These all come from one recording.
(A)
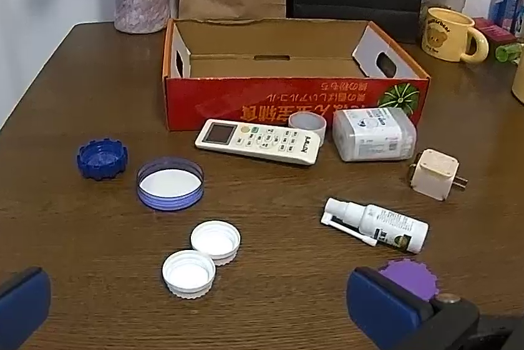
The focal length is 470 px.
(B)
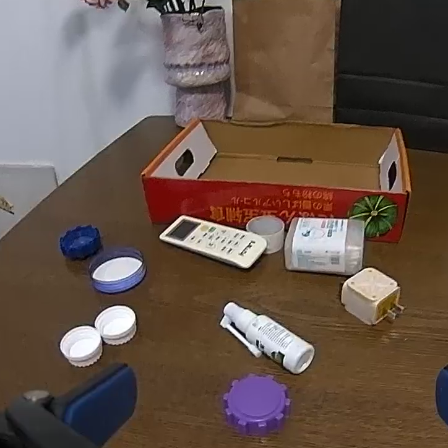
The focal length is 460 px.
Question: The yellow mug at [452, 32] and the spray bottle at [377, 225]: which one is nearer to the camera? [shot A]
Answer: spray bottle

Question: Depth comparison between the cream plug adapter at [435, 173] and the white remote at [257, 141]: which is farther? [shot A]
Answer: white remote

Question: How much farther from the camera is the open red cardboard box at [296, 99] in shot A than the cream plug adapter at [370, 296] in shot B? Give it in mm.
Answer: 106

